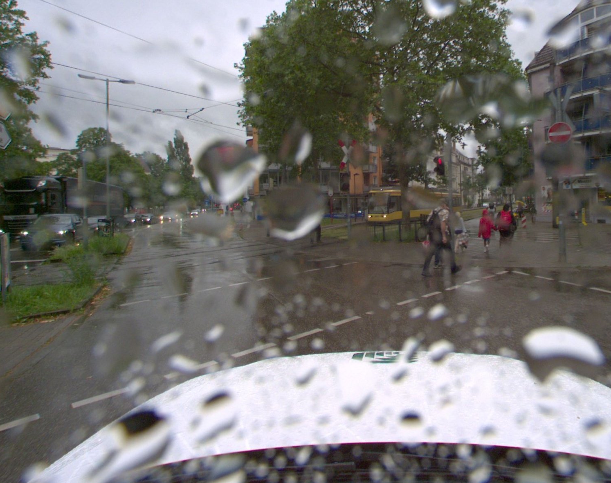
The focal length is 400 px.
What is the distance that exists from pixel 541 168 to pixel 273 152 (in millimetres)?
29203

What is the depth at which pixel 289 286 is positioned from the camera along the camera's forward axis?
27.9ft

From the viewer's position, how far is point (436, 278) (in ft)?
27.0

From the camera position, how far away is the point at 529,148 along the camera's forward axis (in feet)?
31.6

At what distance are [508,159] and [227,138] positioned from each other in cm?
2797

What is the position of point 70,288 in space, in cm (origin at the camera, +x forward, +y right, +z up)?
(880, -438, -84)

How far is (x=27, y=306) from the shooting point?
7586 mm

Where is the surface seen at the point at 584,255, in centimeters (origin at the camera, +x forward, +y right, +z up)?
(930, 729, -42)

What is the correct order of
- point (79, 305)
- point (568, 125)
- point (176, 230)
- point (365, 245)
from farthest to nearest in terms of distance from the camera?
point (176, 230), point (365, 245), point (568, 125), point (79, 305)

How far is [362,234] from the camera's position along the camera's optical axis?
2320 centimetres

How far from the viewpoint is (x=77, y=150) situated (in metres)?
68.8

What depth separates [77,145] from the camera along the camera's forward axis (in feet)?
235

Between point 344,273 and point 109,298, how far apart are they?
480 centimetres

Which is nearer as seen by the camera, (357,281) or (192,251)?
(357,281)

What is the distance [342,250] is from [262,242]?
682 cm

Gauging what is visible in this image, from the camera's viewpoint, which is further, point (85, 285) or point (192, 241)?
point (192, 241)

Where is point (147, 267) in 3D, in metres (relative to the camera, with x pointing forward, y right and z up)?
(13.41, -4.63, -0.72)

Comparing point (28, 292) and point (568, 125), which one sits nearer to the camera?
point (28, 292)

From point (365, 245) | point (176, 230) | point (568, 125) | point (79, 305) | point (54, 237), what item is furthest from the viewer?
point (176, 230)

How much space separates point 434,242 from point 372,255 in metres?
4.62

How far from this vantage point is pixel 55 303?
312 inches

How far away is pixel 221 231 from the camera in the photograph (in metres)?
35.4

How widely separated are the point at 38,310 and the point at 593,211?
29766 millimetres
